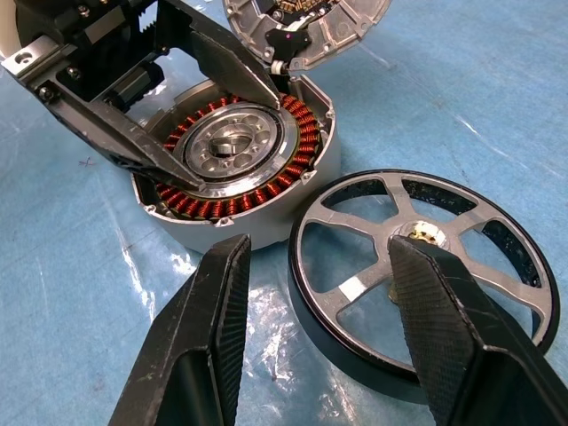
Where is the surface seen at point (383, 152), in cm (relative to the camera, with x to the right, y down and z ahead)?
(5.1, -3.0, 16.9)

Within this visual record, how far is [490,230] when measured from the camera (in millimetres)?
131

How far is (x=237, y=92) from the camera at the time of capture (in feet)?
0.553

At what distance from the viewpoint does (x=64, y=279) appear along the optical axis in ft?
0.546

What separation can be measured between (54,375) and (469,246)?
172 mm

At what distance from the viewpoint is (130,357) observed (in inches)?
5.44

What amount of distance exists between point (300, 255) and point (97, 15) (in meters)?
0.126

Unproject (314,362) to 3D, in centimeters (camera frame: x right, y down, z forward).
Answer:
(1.3, 5.2, 12.4)

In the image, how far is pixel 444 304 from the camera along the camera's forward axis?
71 millimetres

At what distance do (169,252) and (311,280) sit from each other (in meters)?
0.068

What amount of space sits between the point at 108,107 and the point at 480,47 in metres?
0.198

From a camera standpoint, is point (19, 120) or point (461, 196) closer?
point (461, 196)

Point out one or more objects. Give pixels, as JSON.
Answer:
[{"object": "spoked rotor", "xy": [355, 239]}]

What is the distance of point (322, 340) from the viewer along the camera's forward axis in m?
0.110

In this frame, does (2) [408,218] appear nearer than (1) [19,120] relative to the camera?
Yes

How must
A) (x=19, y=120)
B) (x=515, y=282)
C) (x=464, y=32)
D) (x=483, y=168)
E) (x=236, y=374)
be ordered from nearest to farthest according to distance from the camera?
(x=236, y=374), (x=515, y=282), (x=483, y=168), (x=464, y=32), (x=19, y=120)

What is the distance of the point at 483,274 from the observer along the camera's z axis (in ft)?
0.376

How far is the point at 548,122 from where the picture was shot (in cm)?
16.0
